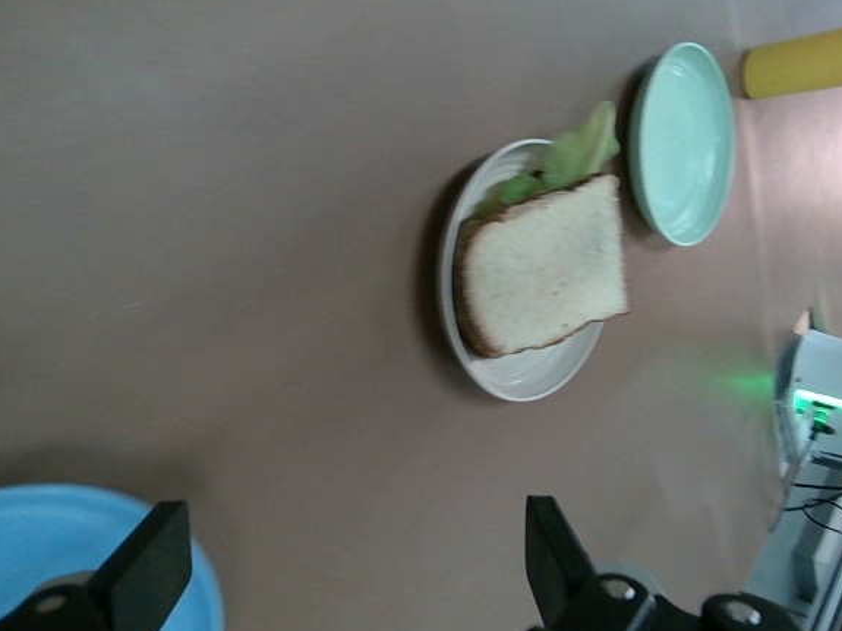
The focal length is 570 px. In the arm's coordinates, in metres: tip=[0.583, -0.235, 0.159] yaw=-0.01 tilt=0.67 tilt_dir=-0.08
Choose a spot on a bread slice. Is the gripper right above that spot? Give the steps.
Bread slice: at (541, 265)
Where the gripper would land: (179, 385)
Gap right in the image ≈ 0.232 m
Gap up in the image ≈ 0.049 m
Image right, in the arm's axes = (cos(yaw), sin(yaw)) = (cos(-0.01), sin(-0.01)) = (1.000, -0.010)
Image up, in the arm's axes = (-sin(yaw), cos(yaw)) = (0.010, 1.000)
Move = gap right × image right + gap up × image up = 0.232 × (1.000, -0.010) + 0.049 × (0.010, 1.000) = (0.232, 0.047) m
New position = tip + move = (0.583, -0.235) + (0.232, 0.047) = (0.815, -0.188) m
Distance to move = √(0.232² + 0.047²) = 0.237 m
Lined up (within 0.02 m)? 0.237 ≥ 0.02, so no
